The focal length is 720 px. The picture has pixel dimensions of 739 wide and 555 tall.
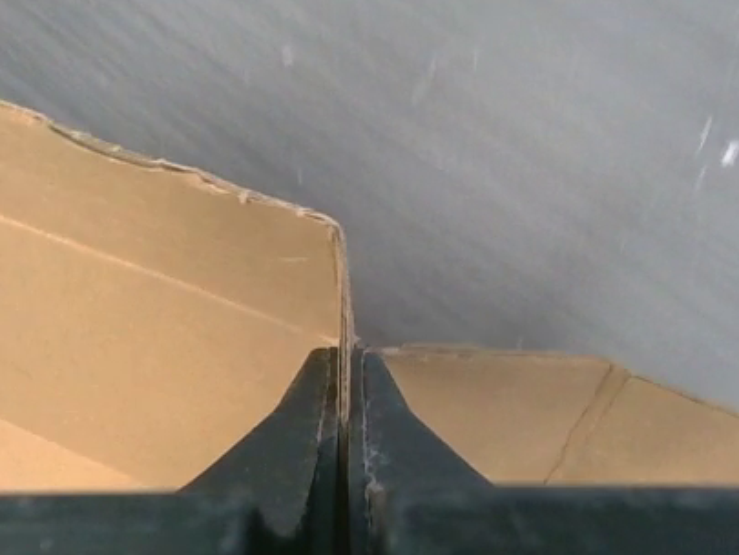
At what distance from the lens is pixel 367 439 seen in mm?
95

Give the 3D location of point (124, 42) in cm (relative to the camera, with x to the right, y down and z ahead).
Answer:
(-15.1, -14.4, 43.5)

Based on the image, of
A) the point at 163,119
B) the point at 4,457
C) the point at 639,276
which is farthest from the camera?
the point at 163,119

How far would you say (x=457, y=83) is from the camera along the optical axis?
423 mm

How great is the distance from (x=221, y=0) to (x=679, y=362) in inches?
13.39

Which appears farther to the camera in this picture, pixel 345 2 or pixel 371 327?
pixel 345 2

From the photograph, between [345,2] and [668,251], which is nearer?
[668,251]

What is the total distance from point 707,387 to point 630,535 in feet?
1.268

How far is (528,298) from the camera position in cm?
39.3

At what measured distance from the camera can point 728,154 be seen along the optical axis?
0.409m

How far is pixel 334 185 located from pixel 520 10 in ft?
0.517

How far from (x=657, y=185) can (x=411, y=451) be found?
360mm

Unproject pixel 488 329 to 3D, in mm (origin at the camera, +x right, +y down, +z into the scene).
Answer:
(64, 28, 389)

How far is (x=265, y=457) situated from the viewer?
0.089 metres

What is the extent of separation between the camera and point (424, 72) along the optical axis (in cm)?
42.6

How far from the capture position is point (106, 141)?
1.375 feet

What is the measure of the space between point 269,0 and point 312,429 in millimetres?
395

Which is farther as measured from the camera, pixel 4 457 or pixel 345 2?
pixel 345 2

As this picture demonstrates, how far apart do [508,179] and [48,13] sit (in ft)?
0.994

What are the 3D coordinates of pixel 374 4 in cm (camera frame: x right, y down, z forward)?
(0.3, -16.7, 43.7)

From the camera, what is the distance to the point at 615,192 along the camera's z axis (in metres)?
0.405

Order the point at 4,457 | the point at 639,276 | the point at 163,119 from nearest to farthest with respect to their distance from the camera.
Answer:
the point at 4,457
the point at 639,276
the point at 163,119

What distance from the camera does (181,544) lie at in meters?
0.033
